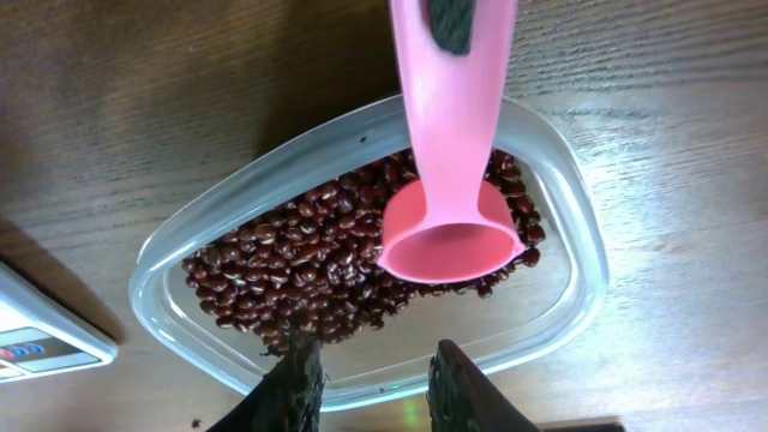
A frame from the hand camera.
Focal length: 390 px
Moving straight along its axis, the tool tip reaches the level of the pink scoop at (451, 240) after 56mm.
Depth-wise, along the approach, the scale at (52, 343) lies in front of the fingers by 126mm.
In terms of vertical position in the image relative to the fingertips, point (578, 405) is further down.
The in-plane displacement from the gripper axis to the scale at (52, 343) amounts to 221mm to the left and 114mm down.
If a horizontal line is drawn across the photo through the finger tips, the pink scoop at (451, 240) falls above it.
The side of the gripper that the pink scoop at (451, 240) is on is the right.
